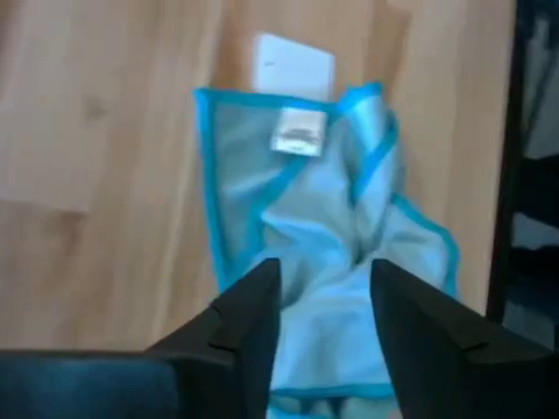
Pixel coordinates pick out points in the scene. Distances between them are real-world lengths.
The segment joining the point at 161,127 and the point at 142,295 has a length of 0.08 meters.
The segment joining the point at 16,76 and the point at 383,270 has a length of 0.18 meters.
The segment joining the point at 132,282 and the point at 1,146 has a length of 0.08 meters.
